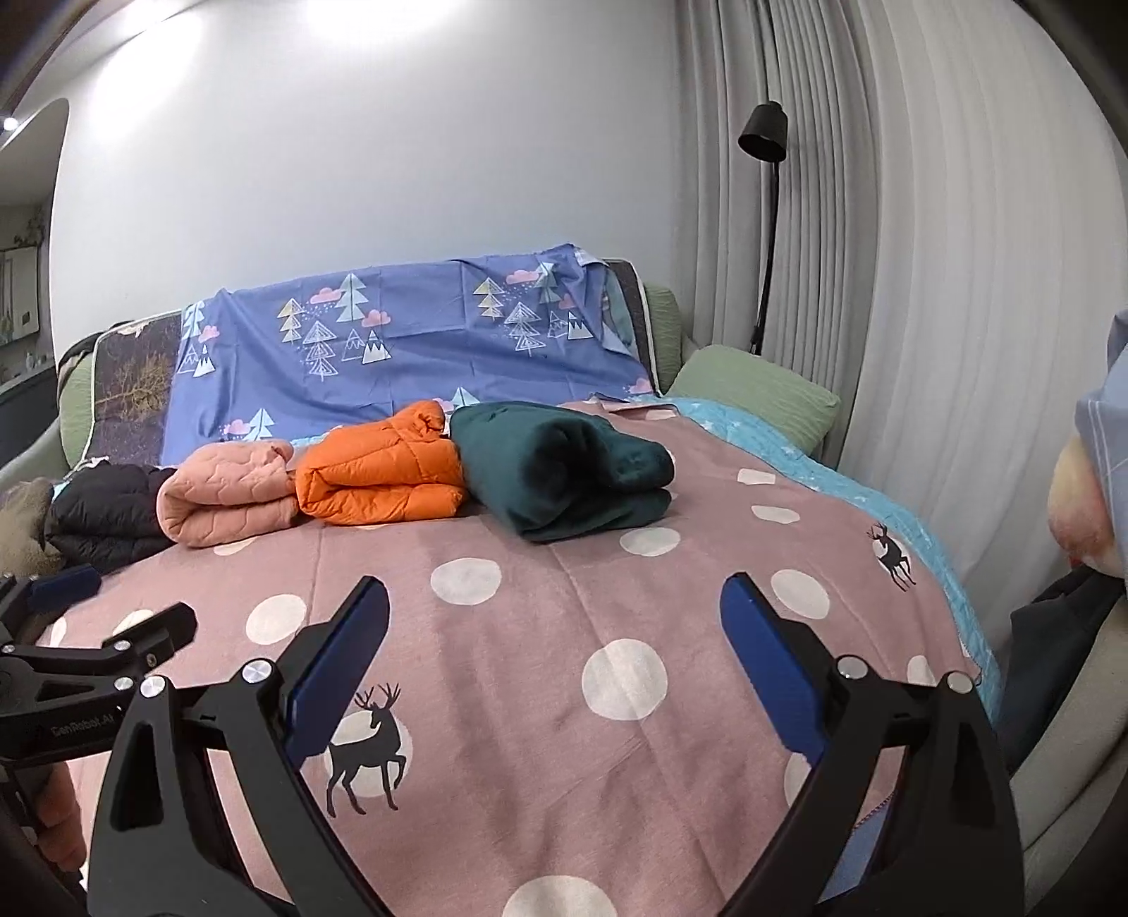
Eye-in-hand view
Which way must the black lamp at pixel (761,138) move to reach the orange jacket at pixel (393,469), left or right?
left

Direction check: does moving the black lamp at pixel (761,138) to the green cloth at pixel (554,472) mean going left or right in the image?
left

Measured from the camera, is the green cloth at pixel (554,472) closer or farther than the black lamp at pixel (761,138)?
closer

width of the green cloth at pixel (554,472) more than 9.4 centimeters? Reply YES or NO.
YES

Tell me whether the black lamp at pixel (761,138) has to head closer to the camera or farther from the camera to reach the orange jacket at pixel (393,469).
closer

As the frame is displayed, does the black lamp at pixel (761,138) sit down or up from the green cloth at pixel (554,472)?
up

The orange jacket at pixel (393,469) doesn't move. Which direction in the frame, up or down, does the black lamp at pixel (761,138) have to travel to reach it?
down

